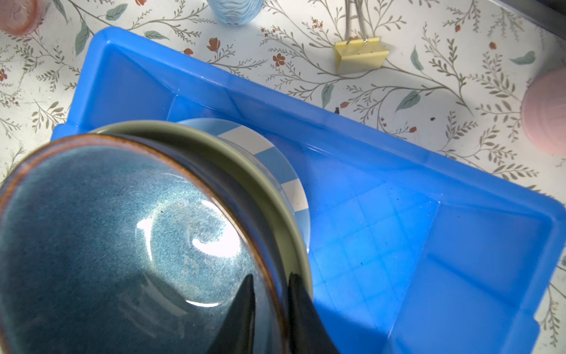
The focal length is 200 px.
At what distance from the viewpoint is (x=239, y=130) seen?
190 millimetres

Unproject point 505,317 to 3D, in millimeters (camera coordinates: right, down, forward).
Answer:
(168, 98, 143)

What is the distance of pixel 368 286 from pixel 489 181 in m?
0.158

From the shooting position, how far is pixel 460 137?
0.755 feet

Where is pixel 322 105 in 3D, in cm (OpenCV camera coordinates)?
(5.9, -7.5, 23.7)

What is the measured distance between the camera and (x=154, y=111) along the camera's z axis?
0.213 metres

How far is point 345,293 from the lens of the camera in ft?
0.767

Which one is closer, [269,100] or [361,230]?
[269,100]

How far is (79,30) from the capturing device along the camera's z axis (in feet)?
0.814

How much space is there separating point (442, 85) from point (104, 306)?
0.361 m

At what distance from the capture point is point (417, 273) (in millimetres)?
224

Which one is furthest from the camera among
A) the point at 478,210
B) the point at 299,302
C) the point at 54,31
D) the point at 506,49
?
the point at 54,31

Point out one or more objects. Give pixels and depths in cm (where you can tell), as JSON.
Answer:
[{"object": "dark-blue bowl", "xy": [123, 229], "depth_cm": 12.6}, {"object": "pale-green bowl", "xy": [230, 150]}]

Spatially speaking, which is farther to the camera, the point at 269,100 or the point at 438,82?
the point at 438,82

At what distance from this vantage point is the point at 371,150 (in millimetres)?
149

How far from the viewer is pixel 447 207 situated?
0.215 metres

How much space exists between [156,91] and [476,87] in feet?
1.171

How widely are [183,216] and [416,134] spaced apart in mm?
259
